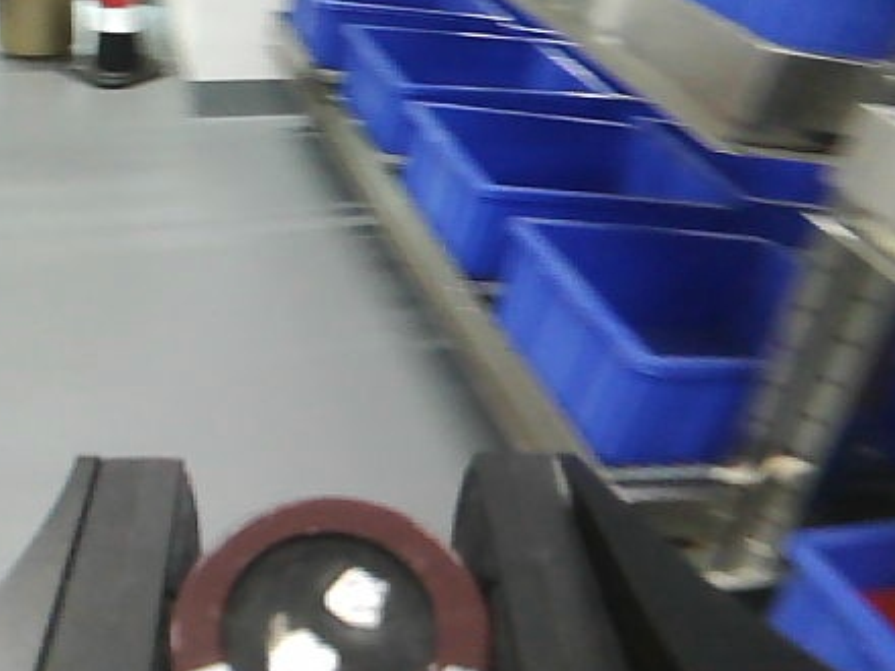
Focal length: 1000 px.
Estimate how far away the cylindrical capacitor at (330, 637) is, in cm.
9.7
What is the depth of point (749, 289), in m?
1.599
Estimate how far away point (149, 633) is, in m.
0.094
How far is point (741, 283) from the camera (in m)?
1.599
